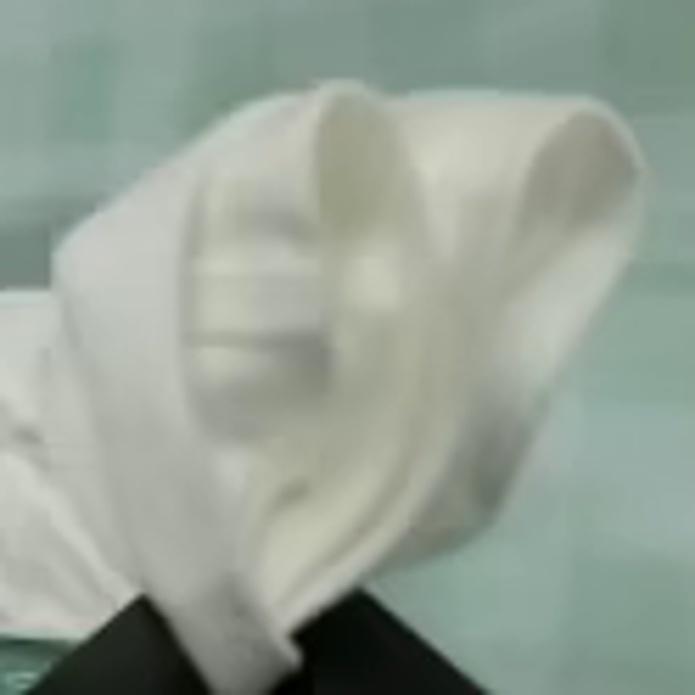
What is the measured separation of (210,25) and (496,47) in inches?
4.43

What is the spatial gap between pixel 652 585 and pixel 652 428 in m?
0.04

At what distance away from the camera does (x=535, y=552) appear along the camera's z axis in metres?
0.36

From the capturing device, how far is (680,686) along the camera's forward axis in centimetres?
34.0

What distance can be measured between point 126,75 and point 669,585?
25.5cm

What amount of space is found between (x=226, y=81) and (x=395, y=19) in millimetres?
69

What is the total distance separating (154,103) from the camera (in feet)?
1.47

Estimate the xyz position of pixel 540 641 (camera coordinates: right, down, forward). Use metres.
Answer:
(0.053, 0.082, 0.363)

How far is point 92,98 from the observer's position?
0.47 metres

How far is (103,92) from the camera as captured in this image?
1.522 ft

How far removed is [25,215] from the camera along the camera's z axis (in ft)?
1.61

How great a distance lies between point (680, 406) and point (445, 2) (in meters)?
0.13

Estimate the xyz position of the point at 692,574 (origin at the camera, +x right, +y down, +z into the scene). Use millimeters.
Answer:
(87, 58, 336)

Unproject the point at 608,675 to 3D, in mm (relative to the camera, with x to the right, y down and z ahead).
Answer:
(69, 87, 352)

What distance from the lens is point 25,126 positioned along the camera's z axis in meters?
0.49

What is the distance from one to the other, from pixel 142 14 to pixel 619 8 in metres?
0.18

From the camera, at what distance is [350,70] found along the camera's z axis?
0.40 metres

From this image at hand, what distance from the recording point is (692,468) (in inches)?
13.17
